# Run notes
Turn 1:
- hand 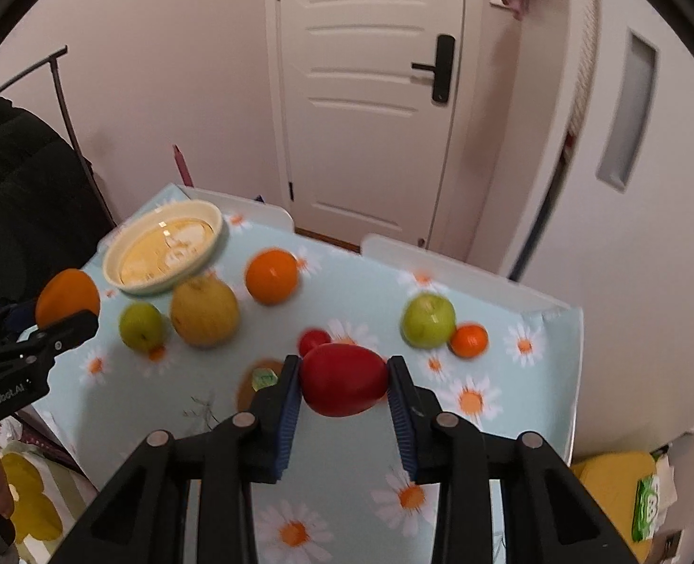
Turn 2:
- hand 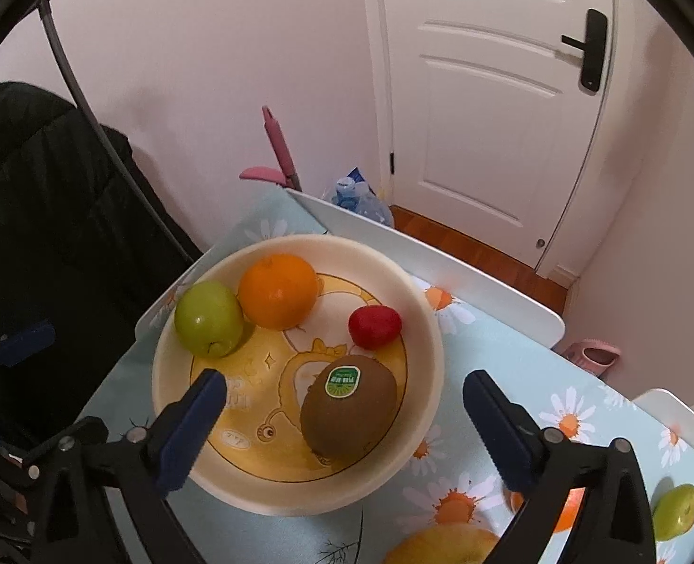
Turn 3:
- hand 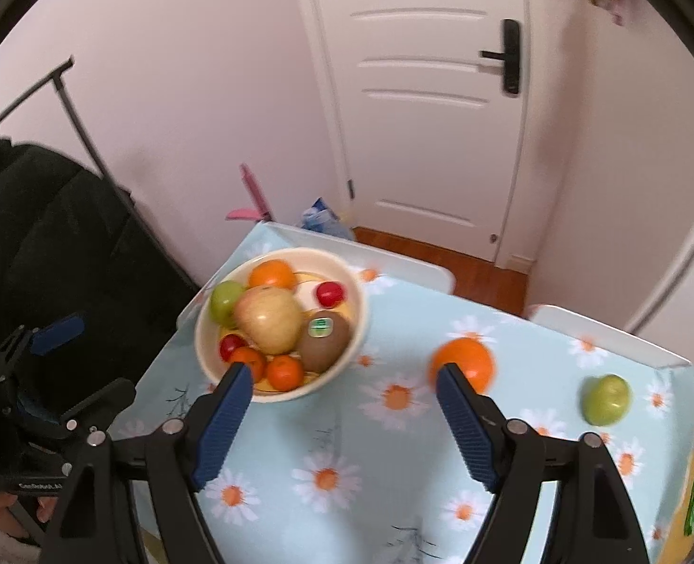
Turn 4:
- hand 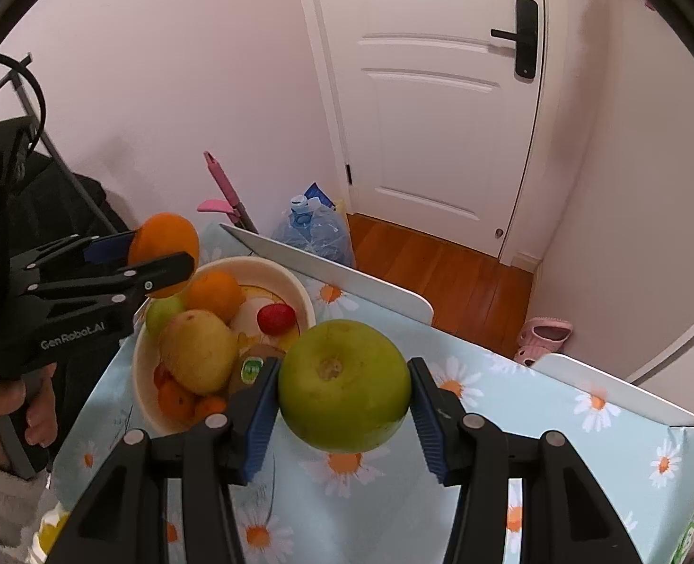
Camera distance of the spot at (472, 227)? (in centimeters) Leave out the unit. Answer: 116.5
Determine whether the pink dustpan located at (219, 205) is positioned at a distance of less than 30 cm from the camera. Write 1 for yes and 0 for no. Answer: 0
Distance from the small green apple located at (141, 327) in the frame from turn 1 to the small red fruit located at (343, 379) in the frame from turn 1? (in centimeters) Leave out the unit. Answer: 24.6
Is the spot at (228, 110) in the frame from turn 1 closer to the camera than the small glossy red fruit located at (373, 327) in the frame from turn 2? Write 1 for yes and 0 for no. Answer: 0
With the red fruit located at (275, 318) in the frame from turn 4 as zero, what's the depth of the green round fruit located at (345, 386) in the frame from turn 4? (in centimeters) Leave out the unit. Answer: -16.2
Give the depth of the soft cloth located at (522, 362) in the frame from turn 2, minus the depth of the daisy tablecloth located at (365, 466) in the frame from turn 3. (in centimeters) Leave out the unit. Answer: -4.2
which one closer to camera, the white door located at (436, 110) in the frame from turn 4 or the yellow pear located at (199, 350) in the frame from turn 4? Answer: yellow pear
